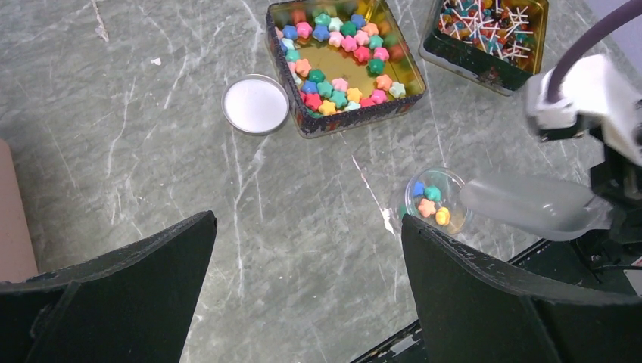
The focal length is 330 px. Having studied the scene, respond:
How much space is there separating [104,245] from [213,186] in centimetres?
12.9

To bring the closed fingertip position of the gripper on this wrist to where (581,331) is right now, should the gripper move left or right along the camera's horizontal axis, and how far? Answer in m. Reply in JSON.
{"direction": "right", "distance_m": 0.046}

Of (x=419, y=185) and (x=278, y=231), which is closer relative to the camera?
(x=278, y=231)

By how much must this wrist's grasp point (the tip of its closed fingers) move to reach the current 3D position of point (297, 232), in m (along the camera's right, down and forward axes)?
(-0.020, 0.041, 0.241)

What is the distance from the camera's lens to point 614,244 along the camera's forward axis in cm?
46.5

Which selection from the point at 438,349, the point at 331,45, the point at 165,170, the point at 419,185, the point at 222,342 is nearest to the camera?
the point at 438,349

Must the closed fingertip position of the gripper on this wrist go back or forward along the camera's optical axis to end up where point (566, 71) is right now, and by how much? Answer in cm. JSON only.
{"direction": "forward", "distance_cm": 5.3}

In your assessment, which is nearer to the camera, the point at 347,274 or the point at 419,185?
the point at 347,274

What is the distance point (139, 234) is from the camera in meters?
0.356

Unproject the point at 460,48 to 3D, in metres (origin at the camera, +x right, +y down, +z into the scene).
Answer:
(0.203, -0.196, 0.469)

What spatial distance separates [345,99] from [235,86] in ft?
0.478

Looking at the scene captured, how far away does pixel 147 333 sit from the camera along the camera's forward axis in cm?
9.3

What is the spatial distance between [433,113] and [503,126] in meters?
0.117

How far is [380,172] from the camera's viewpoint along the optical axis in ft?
1.429

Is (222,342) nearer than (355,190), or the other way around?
(222,342)

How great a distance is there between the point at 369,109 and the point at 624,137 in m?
0.249

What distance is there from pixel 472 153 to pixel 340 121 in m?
0.211

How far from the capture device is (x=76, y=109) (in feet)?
1.251

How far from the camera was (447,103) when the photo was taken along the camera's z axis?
1.614 ft

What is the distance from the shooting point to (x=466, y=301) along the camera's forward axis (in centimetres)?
8.3

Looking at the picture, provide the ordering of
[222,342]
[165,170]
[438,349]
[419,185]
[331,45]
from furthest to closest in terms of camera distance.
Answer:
[331,45] → [419,185] → [165,170] → [222,342] → [438,349]

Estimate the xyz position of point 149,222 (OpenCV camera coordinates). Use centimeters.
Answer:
(-19.0, 4.4, 36.2)

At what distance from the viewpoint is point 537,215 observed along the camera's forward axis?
1.006 ft

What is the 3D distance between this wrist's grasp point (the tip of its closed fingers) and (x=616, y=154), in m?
0.216

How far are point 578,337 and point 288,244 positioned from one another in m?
0.346

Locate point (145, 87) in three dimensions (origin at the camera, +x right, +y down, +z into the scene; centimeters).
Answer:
(-21.8, -12.1, 40.6)

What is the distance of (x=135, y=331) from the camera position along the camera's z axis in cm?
8.7
